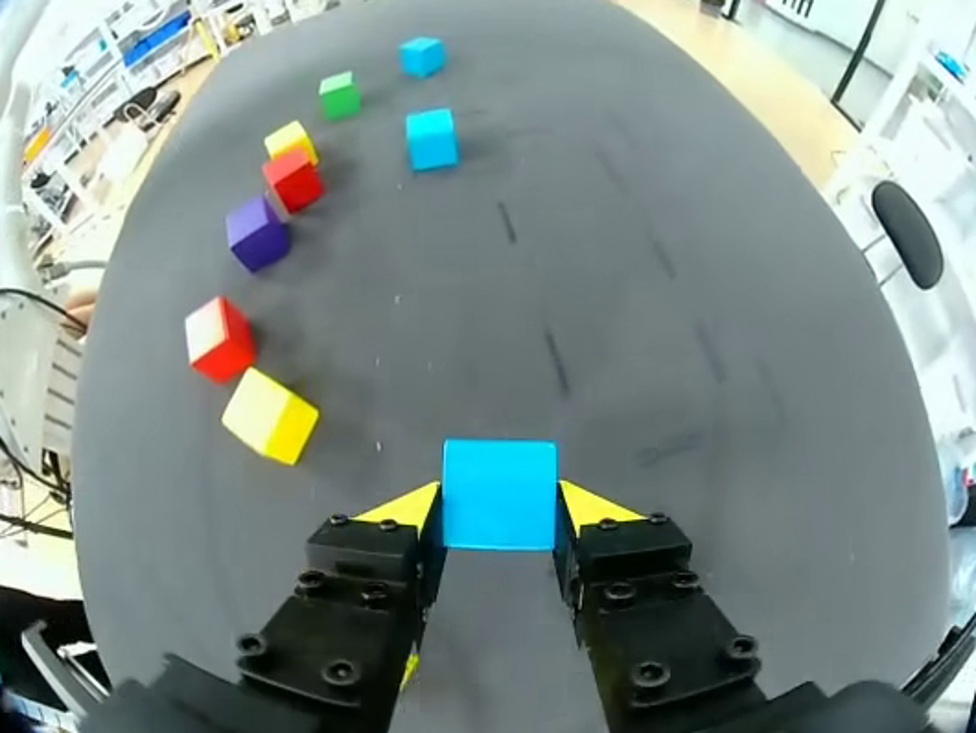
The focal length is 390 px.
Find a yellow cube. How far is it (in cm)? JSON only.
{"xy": [266, 413], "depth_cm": 14.0}
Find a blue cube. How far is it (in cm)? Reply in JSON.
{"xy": [498, 487], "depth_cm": 9.4}
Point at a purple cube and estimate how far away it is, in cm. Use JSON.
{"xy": [256, 234], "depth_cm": 18.5}
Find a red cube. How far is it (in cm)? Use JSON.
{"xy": [220, 345], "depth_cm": 15.5}
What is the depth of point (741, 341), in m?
0.192
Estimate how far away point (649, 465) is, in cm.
16.6
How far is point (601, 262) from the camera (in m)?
0.210
